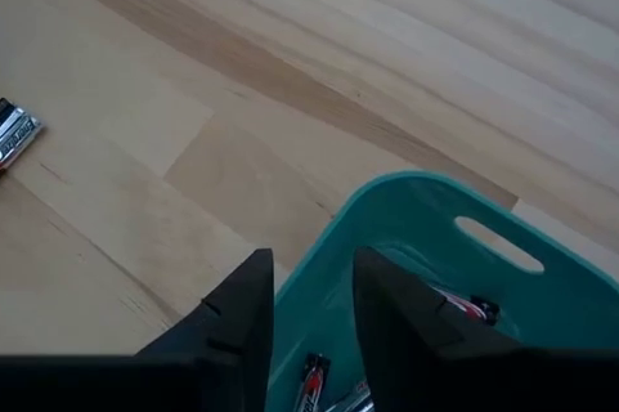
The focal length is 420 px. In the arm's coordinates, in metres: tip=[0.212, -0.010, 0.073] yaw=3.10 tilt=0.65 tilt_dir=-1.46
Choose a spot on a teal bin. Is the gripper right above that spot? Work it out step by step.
Teal bin: pixel (568, 309)
Where the gripper would land: (309, 271)
Error right in the image ≈ 0.091 m
Error up in the image ≈ -0.012 m
Image right, in the arm's axes = (cos(yaw), sin(yaw)) = (cos(3.10), sin(3.10)) = (-0.999, 0.042)
Image up, in the arm's axes = (-sin(yaw), cos(yaw)) = (-0.042, -0.999)
Move = error right × image right + error up × image up = 0.091 × (-0.999, 0.042) + (-0.012) × (-0.042, -0.999) = (-0.090, 0.016) m
New position = tip + move = (0.212, -0.010) + (-0.090, 0.016) = (0.122, 0.006) m
Distance to move = √((-0.090)² + 0.016²) = 0.091 m
Lined up (within 0.02 m)? 0.091 ≥ 0.02, so no
